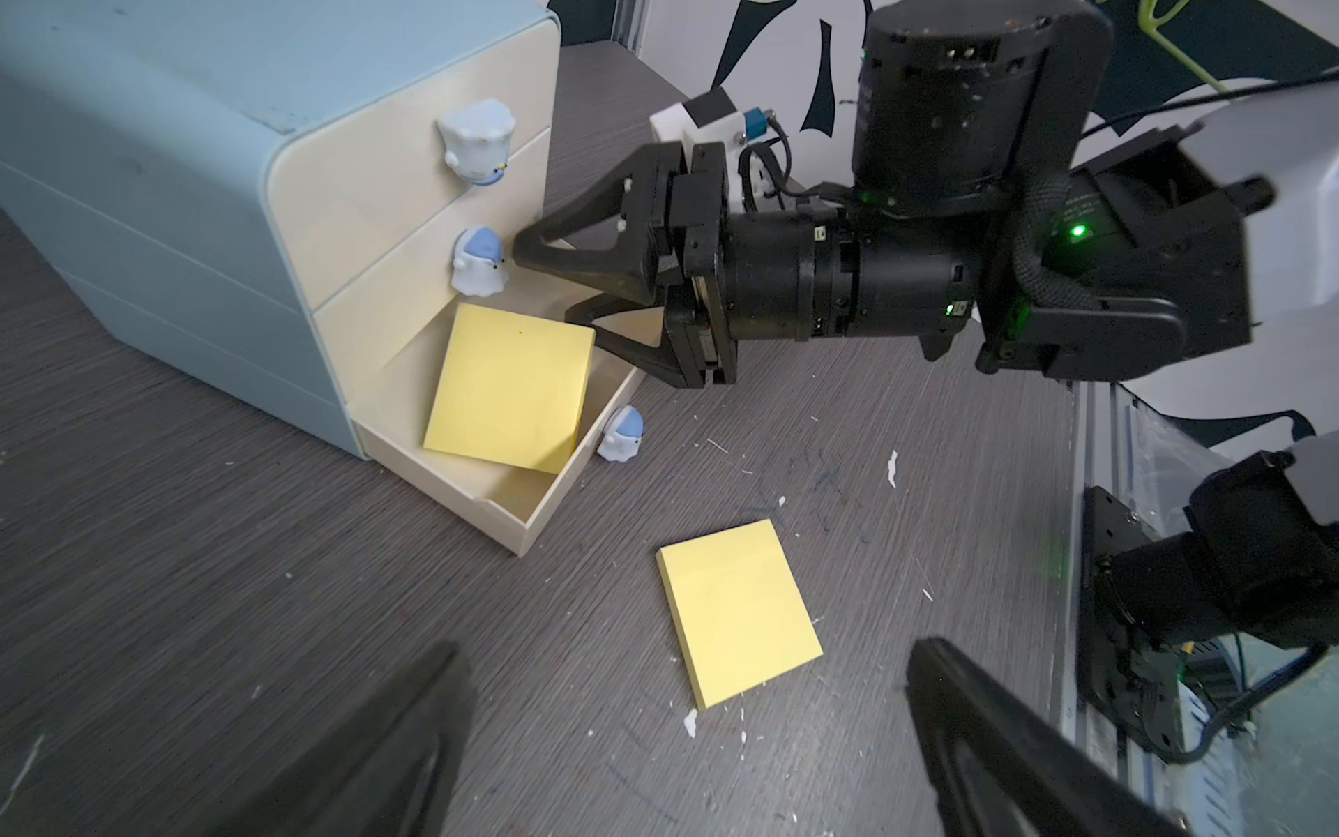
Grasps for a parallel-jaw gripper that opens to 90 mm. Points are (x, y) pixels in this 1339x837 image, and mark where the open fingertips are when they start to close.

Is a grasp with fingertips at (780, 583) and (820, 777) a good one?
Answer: No

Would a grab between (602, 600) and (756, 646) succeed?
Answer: No

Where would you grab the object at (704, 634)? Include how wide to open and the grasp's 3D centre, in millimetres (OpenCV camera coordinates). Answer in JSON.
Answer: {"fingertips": [[716, 527], [748, 704]], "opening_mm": 90, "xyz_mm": [30, 110, 268]}

